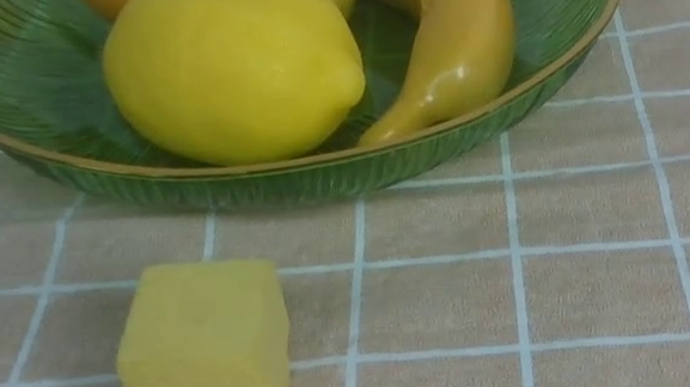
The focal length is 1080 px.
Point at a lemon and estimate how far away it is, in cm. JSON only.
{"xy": [232, 60], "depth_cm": 32.8}
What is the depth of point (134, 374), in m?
0.267
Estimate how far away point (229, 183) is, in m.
0.319
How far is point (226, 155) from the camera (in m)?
0.345
